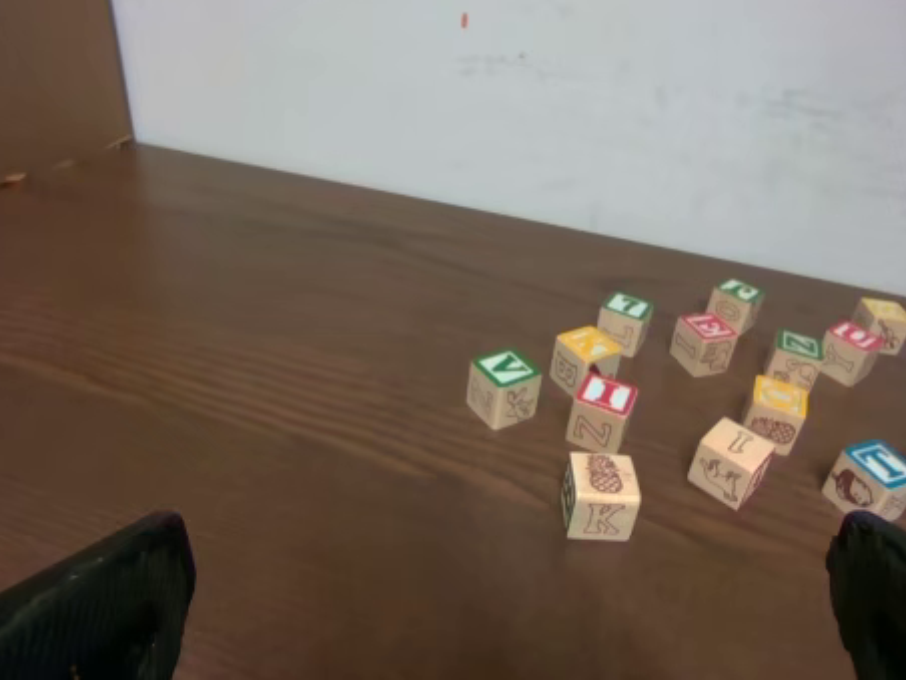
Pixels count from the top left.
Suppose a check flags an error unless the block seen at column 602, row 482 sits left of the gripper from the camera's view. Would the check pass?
no
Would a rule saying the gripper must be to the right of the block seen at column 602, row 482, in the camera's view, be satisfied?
no
